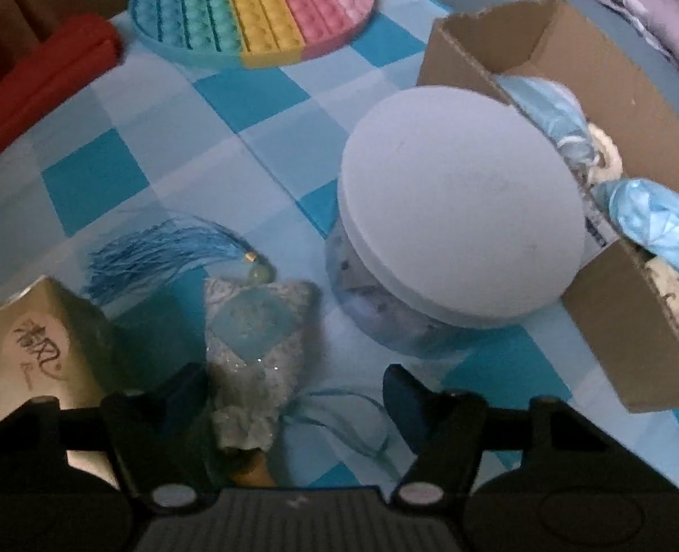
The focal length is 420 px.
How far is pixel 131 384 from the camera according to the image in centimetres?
15.3

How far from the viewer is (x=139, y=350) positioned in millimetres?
175

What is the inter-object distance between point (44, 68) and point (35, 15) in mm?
368

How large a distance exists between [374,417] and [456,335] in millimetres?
50

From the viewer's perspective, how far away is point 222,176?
0.700 feet

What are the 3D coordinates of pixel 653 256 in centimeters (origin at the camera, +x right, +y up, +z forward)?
(19.7, 1.1, 20.7)

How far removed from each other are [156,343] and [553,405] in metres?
0.161

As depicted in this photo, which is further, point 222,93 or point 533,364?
point 222,93

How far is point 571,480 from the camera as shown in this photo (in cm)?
5.9

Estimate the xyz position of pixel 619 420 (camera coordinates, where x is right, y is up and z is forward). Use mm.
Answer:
(159, -79, 187)

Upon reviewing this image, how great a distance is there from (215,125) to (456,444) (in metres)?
0.214

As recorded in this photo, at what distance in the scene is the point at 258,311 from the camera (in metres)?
0.158

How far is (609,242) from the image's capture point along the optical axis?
0.507ft

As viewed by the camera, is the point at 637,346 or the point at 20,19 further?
the point at 20,19

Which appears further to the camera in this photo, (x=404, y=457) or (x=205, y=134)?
(x=205, y=134)

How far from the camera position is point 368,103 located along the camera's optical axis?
0.805 ft

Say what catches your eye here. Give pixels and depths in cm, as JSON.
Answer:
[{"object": "counter", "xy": [167, 159], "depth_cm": 21.5}, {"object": "white-lidded jar", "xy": [460, 210], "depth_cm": 13.7}, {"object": "cardboard box", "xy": [640, 345], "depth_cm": 15.9}, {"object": "tasselled sachet", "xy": [257, 334], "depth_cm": 15.5}]

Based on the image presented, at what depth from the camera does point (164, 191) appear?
207mm
